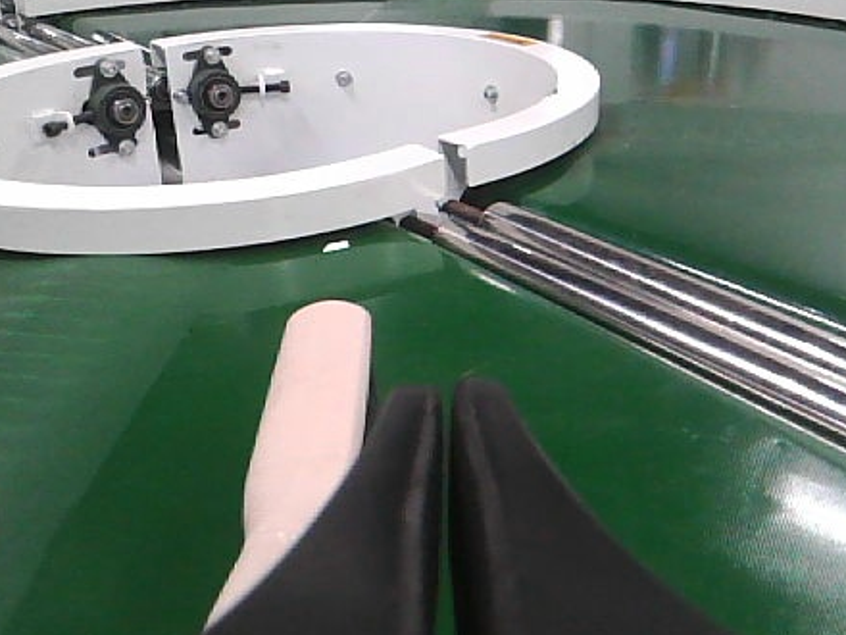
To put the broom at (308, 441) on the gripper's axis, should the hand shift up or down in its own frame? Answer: Down
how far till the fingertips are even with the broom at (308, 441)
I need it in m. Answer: ~0.177 m
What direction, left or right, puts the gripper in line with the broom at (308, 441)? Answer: Left
